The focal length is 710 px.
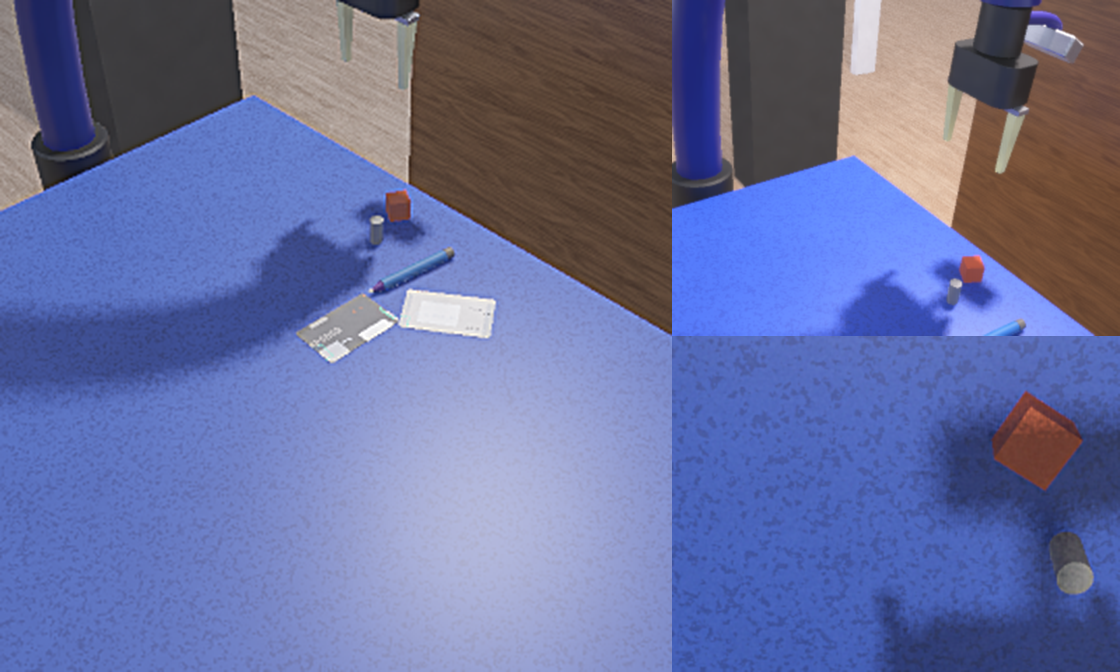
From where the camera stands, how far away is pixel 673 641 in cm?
32.2

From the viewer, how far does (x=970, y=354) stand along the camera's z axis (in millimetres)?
260

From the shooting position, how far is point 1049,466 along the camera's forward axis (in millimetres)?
251

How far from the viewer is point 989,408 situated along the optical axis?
0.267 meters

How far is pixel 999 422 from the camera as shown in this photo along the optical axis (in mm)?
269

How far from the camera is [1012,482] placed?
278 millimetres

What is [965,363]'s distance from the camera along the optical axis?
10.30 inches
